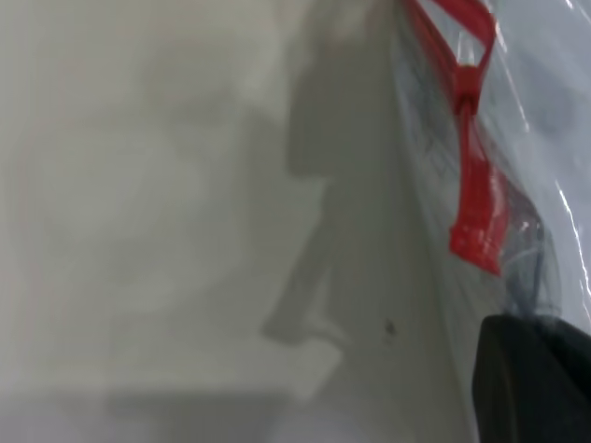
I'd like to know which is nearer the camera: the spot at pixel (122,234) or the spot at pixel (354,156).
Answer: the spot at pixel (122,234)
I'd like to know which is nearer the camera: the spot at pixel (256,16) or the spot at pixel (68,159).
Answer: the spot at pixel (68,159)
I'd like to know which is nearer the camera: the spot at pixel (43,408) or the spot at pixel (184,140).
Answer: the spot at pixel (43,408)
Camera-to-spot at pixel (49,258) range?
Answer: approximately 16.7 cm
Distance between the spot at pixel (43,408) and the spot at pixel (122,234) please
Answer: approximately 5.2 cm
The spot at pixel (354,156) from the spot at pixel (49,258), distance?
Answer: approximately 10.4 cm
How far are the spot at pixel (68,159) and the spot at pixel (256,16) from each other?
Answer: approximately 8.8 cm
